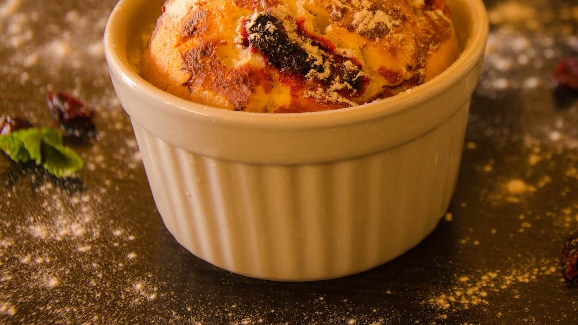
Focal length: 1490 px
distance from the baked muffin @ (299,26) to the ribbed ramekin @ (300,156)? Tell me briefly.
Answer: Around 3.2 cm, point to point.
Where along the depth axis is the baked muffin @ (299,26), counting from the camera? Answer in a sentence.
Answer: It's about 34.6 cm away.
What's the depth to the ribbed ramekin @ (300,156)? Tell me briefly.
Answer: Looks like 33.4 cm.
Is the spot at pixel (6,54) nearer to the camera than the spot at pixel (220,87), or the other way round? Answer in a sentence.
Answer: The spot at pixel (220,87) is the nearer one.
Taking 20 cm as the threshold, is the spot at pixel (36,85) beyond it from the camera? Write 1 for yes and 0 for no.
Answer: 1
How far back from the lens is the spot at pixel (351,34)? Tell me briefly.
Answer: About 34.8 cm from the camera.
